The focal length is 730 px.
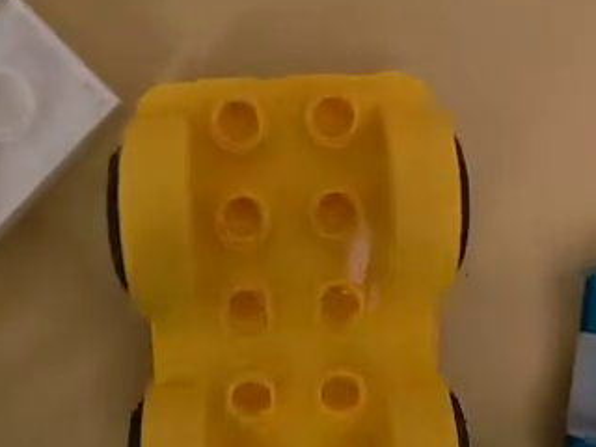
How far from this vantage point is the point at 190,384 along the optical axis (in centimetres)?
12.5

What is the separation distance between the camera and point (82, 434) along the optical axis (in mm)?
152

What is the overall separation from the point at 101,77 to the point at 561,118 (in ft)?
0.304

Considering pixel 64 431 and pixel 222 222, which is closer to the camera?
pixel 222 222

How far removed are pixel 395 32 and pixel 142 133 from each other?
0.057 m

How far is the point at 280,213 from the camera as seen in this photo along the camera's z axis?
126 mm

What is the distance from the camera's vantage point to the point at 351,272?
0.126m

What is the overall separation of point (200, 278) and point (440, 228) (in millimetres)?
41

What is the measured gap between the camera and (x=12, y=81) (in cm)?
13.4

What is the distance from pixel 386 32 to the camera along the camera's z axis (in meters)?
0.150

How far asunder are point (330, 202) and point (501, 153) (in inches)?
1.79

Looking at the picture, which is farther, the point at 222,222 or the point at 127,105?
the point at 127,105

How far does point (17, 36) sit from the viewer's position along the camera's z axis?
136 mm

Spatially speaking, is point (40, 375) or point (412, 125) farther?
point (40, 375)

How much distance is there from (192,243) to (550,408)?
0.087 meters

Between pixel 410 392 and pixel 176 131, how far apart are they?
0.060m

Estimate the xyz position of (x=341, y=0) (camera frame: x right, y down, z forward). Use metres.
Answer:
(0.008, -0.043, 0.149)

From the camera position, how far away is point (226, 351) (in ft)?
0.413

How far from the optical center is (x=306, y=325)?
0.416 feet

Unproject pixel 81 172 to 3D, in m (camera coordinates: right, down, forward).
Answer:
(-0.044, -0.010, 0.149)

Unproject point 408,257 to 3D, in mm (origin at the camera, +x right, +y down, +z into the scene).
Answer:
(18, 6, 122)
